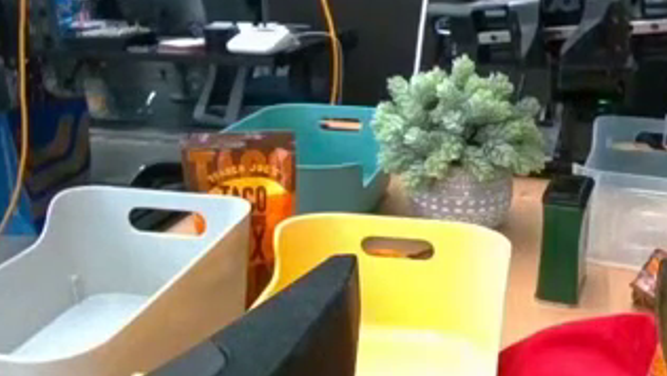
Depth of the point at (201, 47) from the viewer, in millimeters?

approx. 2220 millimeters

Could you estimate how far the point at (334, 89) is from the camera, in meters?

approx. 2.606 meters

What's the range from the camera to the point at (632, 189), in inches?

approx. 19.4 inches

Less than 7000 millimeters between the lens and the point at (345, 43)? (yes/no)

yes

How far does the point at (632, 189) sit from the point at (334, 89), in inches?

approx. 84.9 inches

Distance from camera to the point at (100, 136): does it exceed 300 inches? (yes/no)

no

